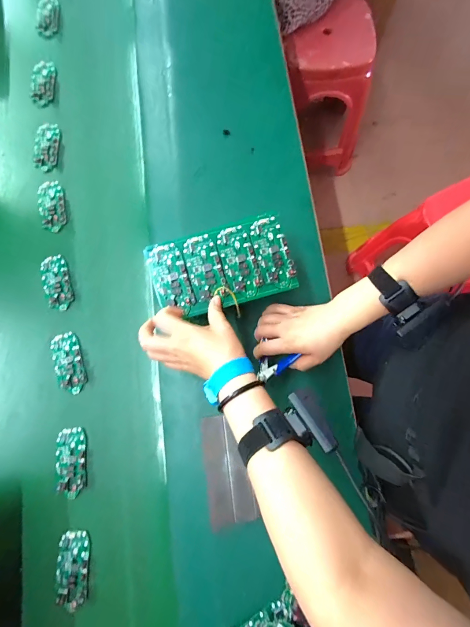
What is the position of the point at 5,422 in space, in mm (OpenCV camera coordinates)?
(-351, 166, 491)

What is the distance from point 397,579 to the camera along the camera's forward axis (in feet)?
0.725

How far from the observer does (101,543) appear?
17.95 inches

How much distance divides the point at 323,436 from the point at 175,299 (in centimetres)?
24.8

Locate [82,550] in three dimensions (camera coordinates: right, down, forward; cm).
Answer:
(-21.7, 33.6, 45.9)

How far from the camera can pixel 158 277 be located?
0.424 m

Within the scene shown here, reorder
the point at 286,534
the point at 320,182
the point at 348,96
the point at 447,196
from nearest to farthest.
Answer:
the point at 286,534 < the point at 447,196 < the point at 348,96 < the point at 320,182

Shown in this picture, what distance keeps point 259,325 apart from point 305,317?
2.71 inches

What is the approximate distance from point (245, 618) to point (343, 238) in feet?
3.722

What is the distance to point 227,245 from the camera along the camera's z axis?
1.400ft

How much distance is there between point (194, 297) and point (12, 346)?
33.5 cm

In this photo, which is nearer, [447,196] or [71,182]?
[71,182]

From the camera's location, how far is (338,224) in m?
1.407

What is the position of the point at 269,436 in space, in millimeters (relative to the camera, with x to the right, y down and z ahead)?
(33, 117, 301)

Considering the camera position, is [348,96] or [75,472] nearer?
[75,472]

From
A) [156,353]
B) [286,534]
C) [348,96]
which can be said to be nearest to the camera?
[286,534]

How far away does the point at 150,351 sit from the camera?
382mm

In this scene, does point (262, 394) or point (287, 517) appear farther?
point (262, 394)

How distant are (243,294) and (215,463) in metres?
0.257

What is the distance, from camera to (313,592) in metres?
0.226

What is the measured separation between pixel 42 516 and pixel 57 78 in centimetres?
75.4

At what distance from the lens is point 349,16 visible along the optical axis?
873mm

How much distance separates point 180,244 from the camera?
16.70 inches
